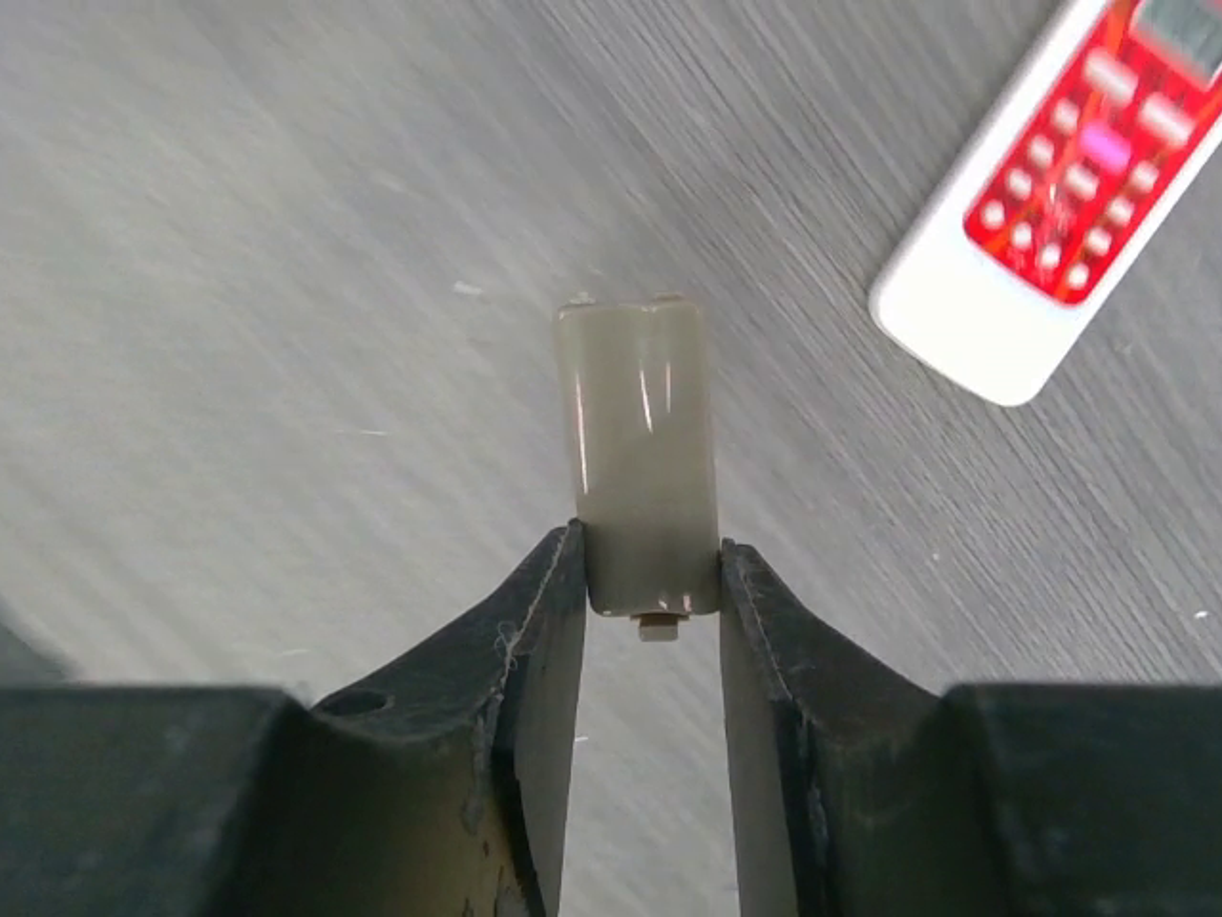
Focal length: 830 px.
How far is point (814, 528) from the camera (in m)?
0.253
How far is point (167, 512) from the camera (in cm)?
24.4
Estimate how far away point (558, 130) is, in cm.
22.2
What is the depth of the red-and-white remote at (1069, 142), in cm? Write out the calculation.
Real size ~ 5.3 cm
Opposite edges: (1006, 96), (1165, 212)
Size in the image = sqrt((1165 - 1006)**2 + (212 - 96)**2) = 197 px
Depth = focal length * real size / size in the image = 830 * 5.3 / 197 = 22.3 cm
